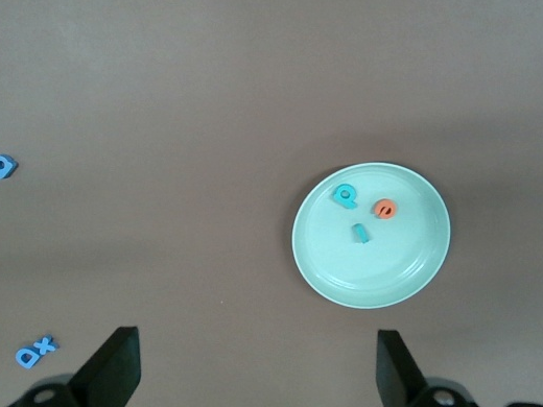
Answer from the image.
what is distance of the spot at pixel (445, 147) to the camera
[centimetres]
48.6 cm
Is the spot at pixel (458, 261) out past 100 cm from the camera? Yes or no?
No
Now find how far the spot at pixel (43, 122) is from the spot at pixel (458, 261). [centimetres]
55.8 cm
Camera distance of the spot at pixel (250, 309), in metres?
0.569 m
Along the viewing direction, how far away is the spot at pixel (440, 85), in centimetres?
46.3 cm
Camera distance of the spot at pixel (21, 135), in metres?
0.501 m
